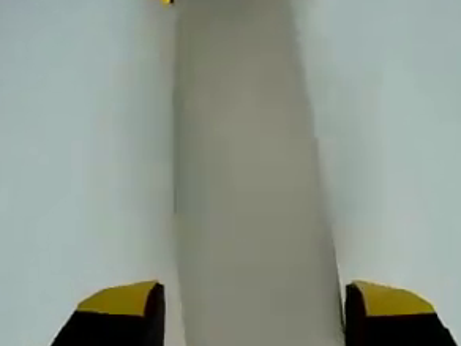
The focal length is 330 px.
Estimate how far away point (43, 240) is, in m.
0.14
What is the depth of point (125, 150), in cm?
15.4
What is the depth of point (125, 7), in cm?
19.1
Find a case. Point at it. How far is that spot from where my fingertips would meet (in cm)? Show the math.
Where the fingertips would meet: pixel (284, 273), depth ≈ 12.8 cm
Case: pixel (242, 171), depth ≈ 11.3 cm
Ahead = object depth - fingertip depth = 11.3 - 12.8 = -1.5 cm
Right of the fingertips ≈ -1.6 cm
Down from the fingertips ≈ -4.4 cm
Straight-line distance = sqrt(ahead^2 + right^2 + down^2) = sqrt((-1.5)^2 + (-1.6)^2 + (-4.4)^2) = 4.9 cm
